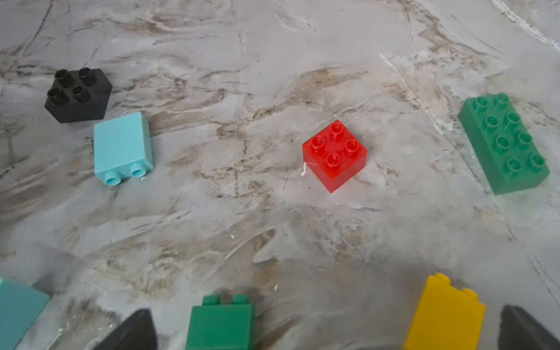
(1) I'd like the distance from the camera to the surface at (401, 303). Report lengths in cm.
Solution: 21.1 centimeters from the camera.
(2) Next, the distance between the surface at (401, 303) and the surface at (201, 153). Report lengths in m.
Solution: That's roughly 0.160 meters.
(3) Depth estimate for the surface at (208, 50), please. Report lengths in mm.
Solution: Around 314 millimeters.
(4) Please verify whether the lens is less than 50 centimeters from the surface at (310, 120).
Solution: yes
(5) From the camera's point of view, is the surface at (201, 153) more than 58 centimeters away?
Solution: no
